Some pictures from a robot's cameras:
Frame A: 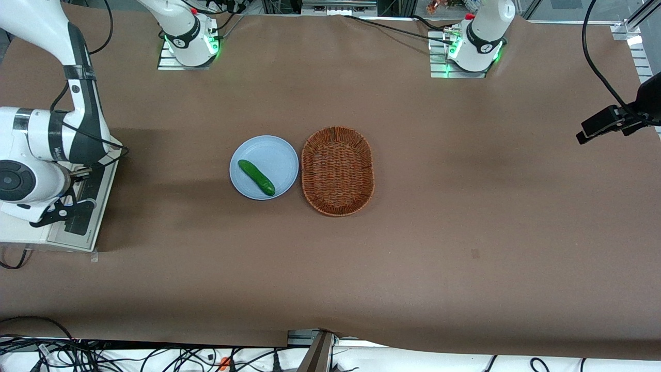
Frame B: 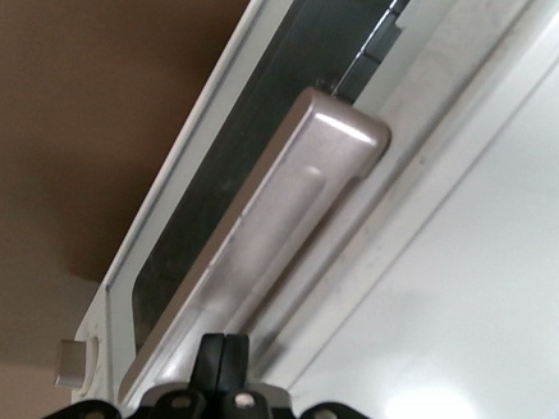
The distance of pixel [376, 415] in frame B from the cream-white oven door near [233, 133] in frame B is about 14 centimetres.
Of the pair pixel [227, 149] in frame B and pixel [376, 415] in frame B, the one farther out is pixel [227, 149] in frame B.
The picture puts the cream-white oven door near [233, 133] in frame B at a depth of 24 centimetres.
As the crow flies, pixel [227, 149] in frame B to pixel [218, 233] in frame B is 10 centimetres.
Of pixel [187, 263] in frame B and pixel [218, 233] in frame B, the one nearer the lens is pixel [218, 233] in frame B.
